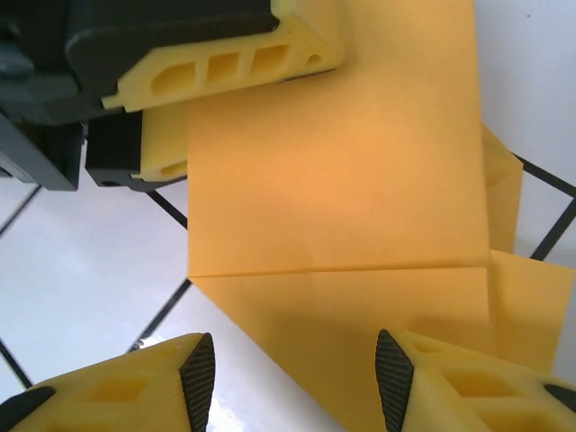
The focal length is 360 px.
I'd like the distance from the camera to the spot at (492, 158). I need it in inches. 5.3 inches
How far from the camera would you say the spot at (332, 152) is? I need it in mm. 108 millimetres
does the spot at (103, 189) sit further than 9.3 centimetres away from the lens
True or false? true
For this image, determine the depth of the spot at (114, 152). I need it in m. 0.114 metres
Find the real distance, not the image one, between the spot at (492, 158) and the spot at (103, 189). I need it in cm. 17.4 centimetres
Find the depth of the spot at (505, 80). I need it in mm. 143 millimetres
